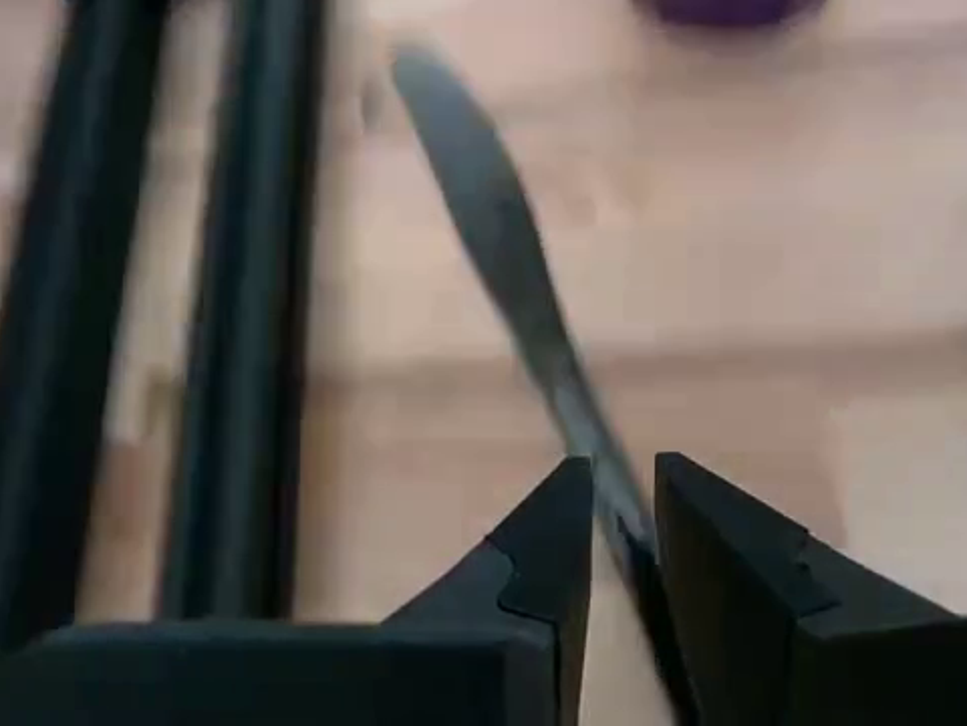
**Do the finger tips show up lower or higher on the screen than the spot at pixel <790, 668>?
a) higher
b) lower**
a

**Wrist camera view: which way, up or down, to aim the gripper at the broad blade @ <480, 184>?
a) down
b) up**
b

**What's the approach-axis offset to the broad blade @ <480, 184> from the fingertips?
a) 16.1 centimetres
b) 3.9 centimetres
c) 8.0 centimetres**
c

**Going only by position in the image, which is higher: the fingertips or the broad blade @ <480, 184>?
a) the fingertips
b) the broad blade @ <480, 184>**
b

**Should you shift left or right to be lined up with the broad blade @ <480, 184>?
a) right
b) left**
b

